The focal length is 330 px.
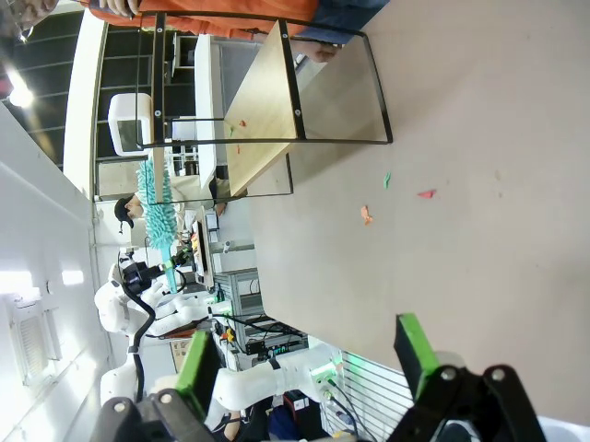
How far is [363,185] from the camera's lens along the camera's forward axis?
56.6 cm

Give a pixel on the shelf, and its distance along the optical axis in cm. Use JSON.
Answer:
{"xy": [263, 102], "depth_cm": 52.1}

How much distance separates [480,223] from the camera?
35.3 cm

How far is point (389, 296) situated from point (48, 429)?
11.025 feet

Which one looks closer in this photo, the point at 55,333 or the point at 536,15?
the point at 536,15

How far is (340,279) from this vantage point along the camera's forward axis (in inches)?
26.42

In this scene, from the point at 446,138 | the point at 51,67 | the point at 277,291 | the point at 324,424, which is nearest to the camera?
the point at 446,138

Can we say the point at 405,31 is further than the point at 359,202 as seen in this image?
No

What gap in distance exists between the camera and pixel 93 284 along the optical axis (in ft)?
16.312

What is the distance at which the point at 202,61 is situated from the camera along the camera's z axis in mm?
2016

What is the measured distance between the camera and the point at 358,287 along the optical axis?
61.4 centimetres

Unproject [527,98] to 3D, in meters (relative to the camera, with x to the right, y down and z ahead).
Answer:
(0.243, -0.136, 0.269)

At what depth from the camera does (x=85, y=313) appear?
13.914 ft

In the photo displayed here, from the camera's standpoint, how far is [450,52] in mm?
350

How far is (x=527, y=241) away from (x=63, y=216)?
15.524 ft

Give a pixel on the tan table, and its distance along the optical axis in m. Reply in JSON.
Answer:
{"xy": [489, 148], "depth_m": 0.329}

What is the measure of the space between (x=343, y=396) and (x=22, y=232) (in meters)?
3.122

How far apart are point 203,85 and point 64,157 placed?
4173mm

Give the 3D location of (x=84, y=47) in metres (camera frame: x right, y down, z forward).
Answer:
(-3.821, -3.261, 4.494)
